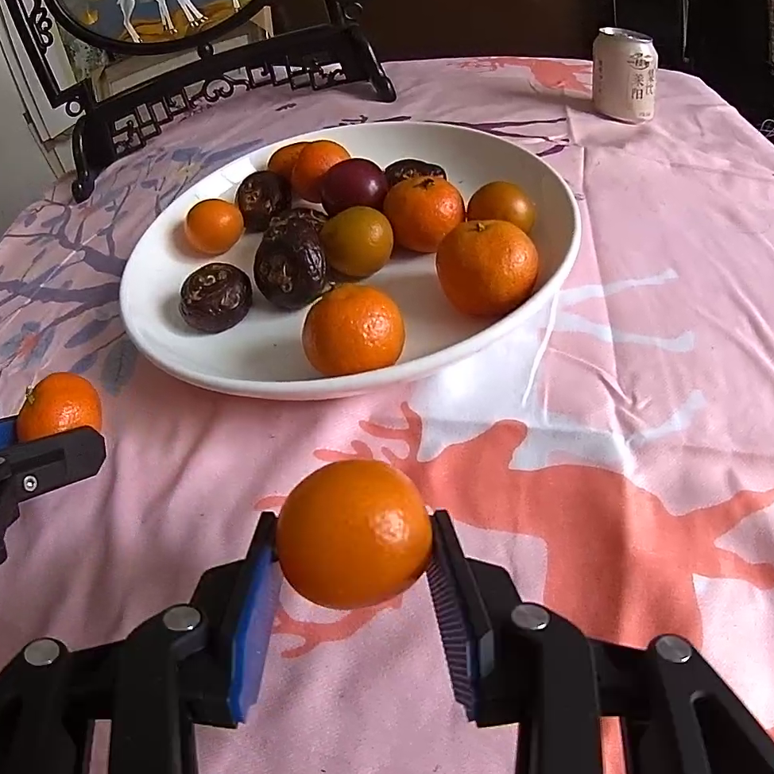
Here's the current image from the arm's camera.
If a person described the orange at x=354, y=527 as being to the left of the drink can at x=627, y=60 here, did they get it right?

yes

Looking at a see-through print of this image from behind, is the drink can at x=627, y=60 to the left or right of the orange at x=354, y=527?

left

Towing the orange at x=354, y=527 and the drink can at x=627, y=60 away from the lens together, is the drink can at x=627, y=60 the trailing one?

no

Moving sideways at a steady speed, the white plate at x=256, y=358 would exit the picture quickest by heading which way, left or right?

left

After exchanging the positions of the orange at x=354, y=527 and the drink can at x=627, y=60, would the camera see the drink can at x=627, y=60 as the more distant of the two?

no

Scanning this photo from bottom to top, which of the drink can at x=627, y=60 or the orange at x=354, y=527 do you reach last?

the drink can

